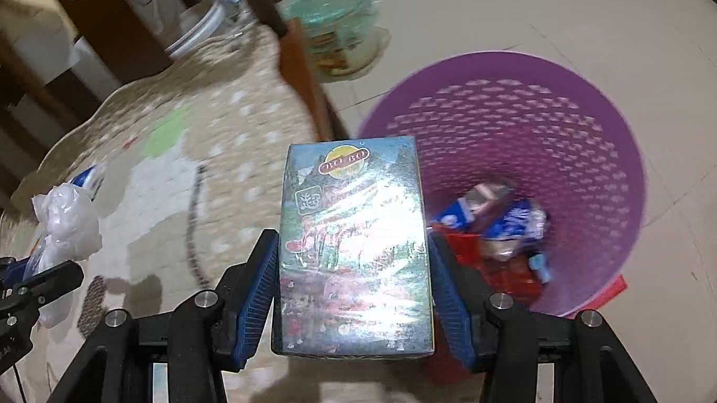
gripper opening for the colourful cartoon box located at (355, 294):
5.1 centimetres
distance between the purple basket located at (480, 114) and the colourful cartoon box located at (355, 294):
24.4 centimetres
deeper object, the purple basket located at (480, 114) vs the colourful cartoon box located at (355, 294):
The purple basket
